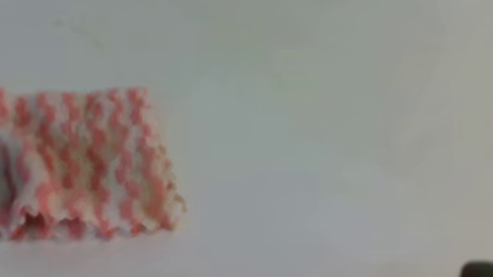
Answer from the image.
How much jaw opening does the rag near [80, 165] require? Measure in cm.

9

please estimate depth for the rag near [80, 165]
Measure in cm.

40

